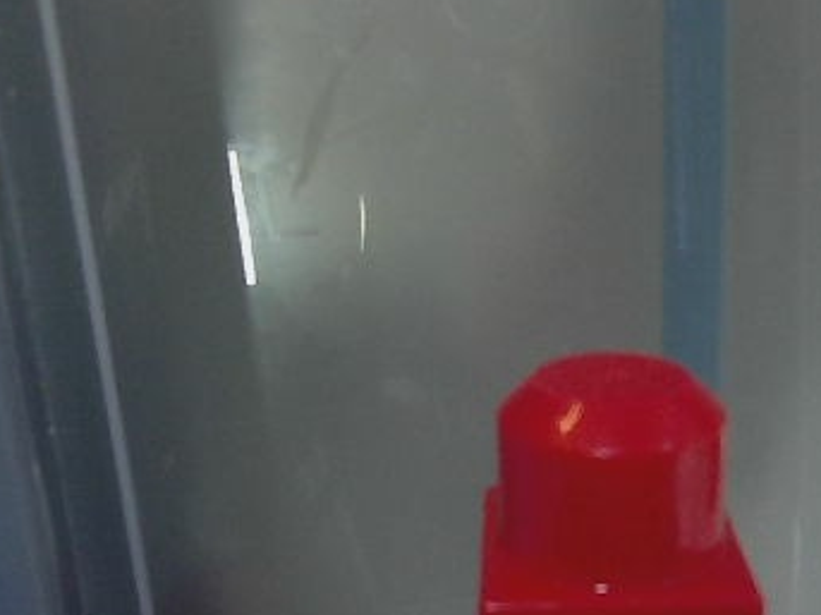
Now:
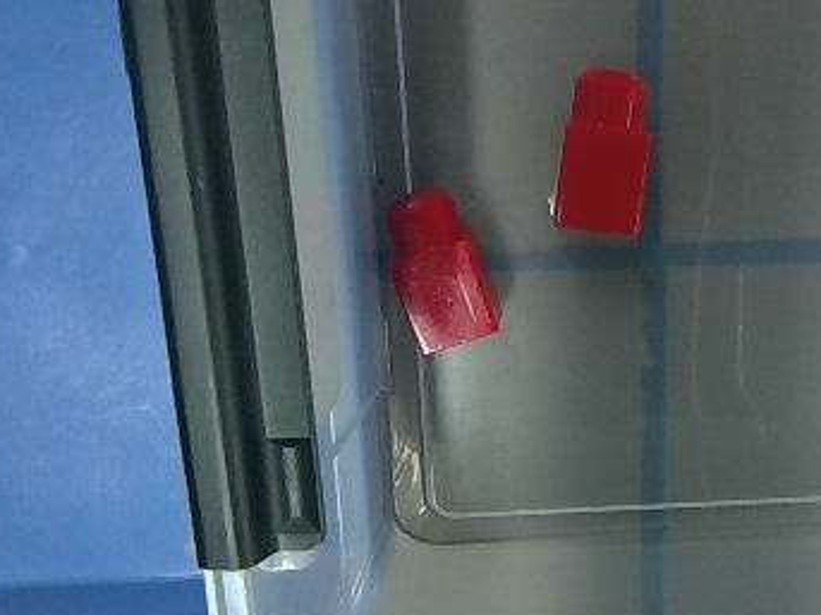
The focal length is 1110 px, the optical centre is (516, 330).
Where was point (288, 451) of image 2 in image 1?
out of view
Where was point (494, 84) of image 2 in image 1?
[340, 404]
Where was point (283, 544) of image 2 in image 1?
out of view
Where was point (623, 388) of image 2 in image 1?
out of view
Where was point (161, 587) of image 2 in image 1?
out of view
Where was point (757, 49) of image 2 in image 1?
out of view
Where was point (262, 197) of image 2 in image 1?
out of view
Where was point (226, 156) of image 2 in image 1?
out of view
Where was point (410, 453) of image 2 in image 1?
out of view
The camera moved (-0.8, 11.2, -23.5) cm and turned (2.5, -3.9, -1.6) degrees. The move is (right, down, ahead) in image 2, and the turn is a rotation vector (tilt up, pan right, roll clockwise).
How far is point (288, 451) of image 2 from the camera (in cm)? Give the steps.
In image 1: out of view, so can't triangulate
Depth ≈ 27.8 cm
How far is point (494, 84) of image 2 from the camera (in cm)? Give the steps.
In image 1: (340, 404)
Lens distortion: small
With the camera's turn undone = (340, 404) rotated by (-2.5, 3.9, 1.6) degrees = (414, 448)
Shift in y = 448 - 84 = 364 px
Pixels from centre = 448 - 330 = 118 px
Depth = (focal length × move down - pixels from centre × move ahead) / shift = (1110 × 11.2 - 118 × (-23.5)) / 364 = (12432 - (-2773)) / 364 = 15205 / 364 = 41.8 cm
